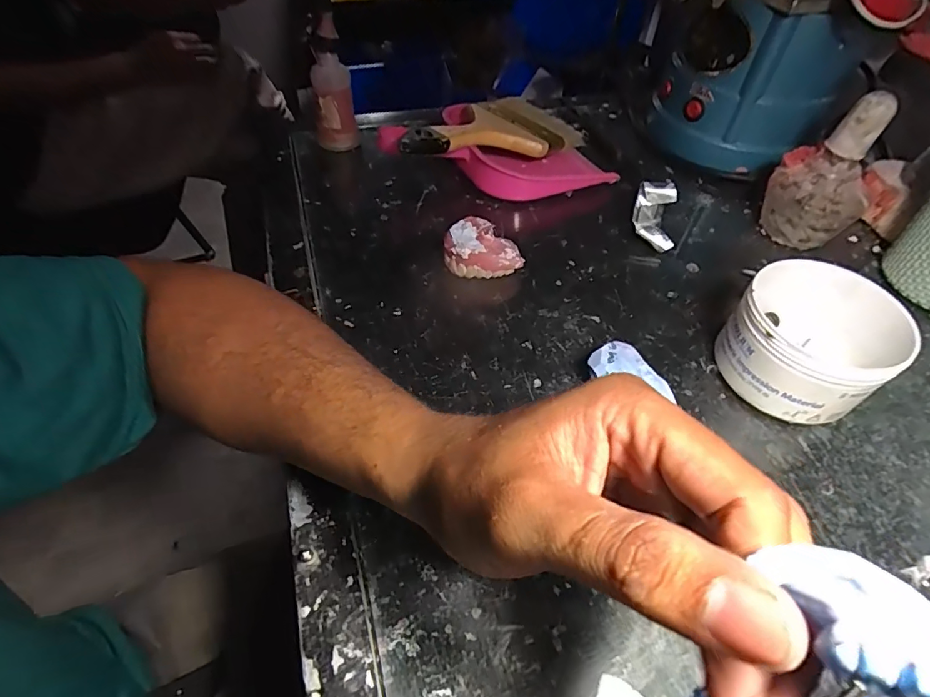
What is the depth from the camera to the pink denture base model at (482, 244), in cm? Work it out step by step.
Opposite edges: (444, 259), (524, 259)
Actual span across the line of sight ≈ 6.5 cm
Span in pixels = 524 - 444 = 80 px
Focal length ≈ 500 px
Depth = focal length * actual span / span in pixels = 500 * 6.5 / 80 = 40.6 cm
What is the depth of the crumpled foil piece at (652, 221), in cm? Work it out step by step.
Opposite edges: (666, 181), (660, 252)
Actual span across the line of sight ≈ 6.2 cm
Span in pixels = sqrt((666 - 660)^2 + (252 - 181)^2) = 71 px
Depth = focal length * actual span / span in pixels = 500 * 6.2 / 71 = 43.7 cm
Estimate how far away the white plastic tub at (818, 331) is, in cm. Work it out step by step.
Opposite edges: (753, 276), (906, 369)
Actual span across the line of sight ≈ 11.5 cm
Span in pixels = sqrt((906 - 753)^2 + (369 - 276)^2) = 179 px
Depth = focal length * actual span / span in pixels = 500 * 11.5 / 179 = 32.1 cm
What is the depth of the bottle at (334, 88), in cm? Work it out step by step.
Opposite edges: (320, 13), (340, 152)
Actual span across the line of sight ≈ 13.6 cm
Span in pixels = sqrt((340 - 320)^2 + (152 - 13)^2) = 140 px
Depth = focal length * actual span / span in pixels = 500 * 13.6 / 140 = 48.6 cm
